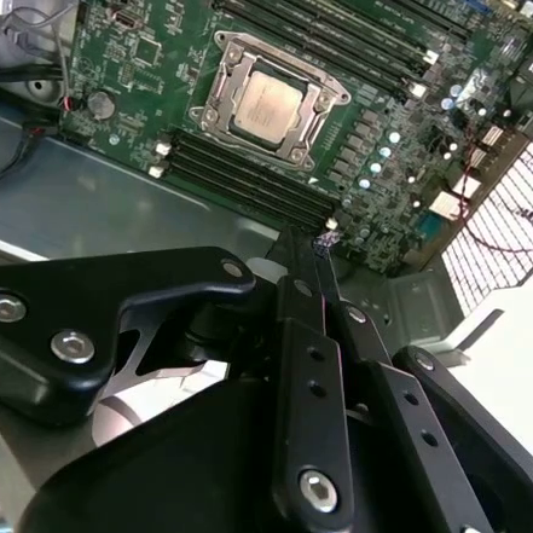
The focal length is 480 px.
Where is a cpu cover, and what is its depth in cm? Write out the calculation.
Location: (227, 75)
Edges: (245, 149), (288, 55)
Size in pixels = √((288 - 245)² + (149 - 55)²) = 103 px
True size ≈ 7.3 cm
Distance from the camera = focal length · true size / size in pixels = 480 · 7.3 / 103 = 34.0 cm
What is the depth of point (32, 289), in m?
0.08
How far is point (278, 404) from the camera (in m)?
0.08
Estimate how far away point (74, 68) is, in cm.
34.7
